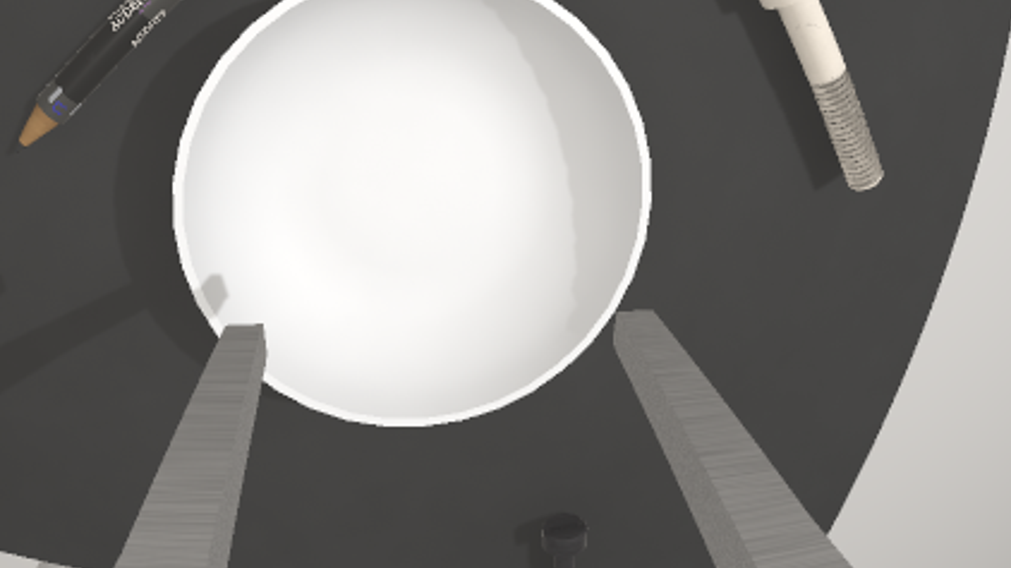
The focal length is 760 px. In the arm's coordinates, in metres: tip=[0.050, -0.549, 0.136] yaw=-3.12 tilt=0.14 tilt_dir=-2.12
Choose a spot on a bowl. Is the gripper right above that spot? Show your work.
Bowl: pixel (413, 190)
Spot straight below the gripper: (381, 174)
Error right in the image ≈ 0.011 m
Error up in the image ≈ -0.006 m
Image right, in the arm's axes = (cos(yaw), sin(yaw)) = (cos(-3.12), sin(-3.12)) = (-1.000, -0.022)
Image up, in the arm's axes = (-sin(yaw), cos(yaw)) = (0.022, -1.000)
Move = error right · image right + error up · image up = 0.011 · (-1.000, -0.022) + (-0.006) · (0.022, -1.000) = (-0.011, 0.006) m
New position = tip + move = (0.050, -0.549) + (-0.011, 0.006) = (0.039, -0.543) m
Length of the move = √((-0.011)² + 0.006²) = 0.013 m
Lined up (within 0.02 m)? 0.013 < 0.02, so yes
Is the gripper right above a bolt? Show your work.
Bolt: pixel (818, 53)
Spot straight below the gripper: (381, 174)
Error right in the image ≈ 0.153 m
Error up in the image ≈ 0.043 m
Image right, in the arm's axes = (cos(yaw), sin(yaw)) = (cos(-3.12), sin(-3.12)) = (-1.000, -0.022)
Image up, in the arm's axes = (-sin(yaw), cos(yaw)) = (0.022, -1.000)
Move = error right · image right + error up · image up = 0.153 · (-1.000, -0.022) + 0.043 · (0.022, -1.000) = (-0.152, -0.046) m
New position = tip + move = (0.050, -0.549) + (-0.152, -0.046) = (-0.102, -0.595) m
Length of the move = √((-0.152)² + (-0.046)²) = 0.159 m
Lined up (within 0.02 m)? 0.159 ≥ 0.02, so no
